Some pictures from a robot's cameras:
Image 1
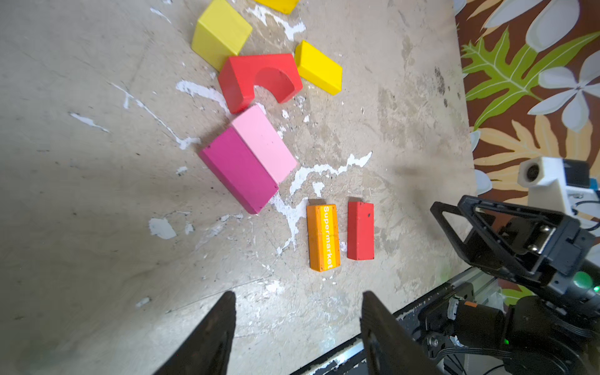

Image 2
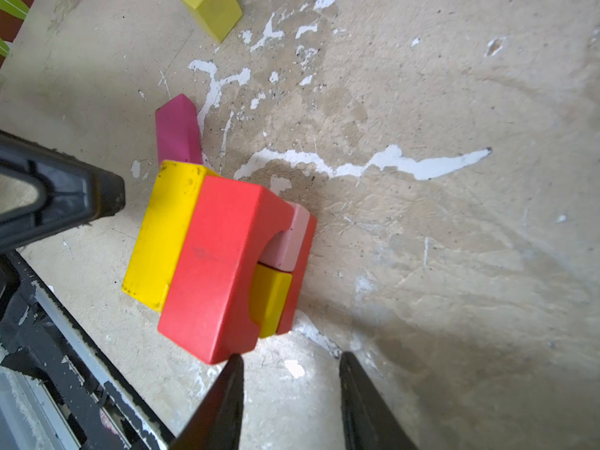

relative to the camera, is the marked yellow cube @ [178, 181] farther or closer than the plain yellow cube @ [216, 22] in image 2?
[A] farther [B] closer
[B] closer
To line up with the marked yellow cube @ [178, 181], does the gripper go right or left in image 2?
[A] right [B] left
[B] left
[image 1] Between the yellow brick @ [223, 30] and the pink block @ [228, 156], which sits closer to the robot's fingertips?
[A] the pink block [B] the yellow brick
[A] the pink block
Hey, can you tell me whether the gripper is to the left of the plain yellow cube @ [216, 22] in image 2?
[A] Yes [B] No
[B] No
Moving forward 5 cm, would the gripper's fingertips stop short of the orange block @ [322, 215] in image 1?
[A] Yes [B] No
[A] Yes
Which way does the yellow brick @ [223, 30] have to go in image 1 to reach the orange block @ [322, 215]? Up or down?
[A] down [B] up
[A] down
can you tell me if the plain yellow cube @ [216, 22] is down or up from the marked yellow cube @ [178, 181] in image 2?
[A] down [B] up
[B] up
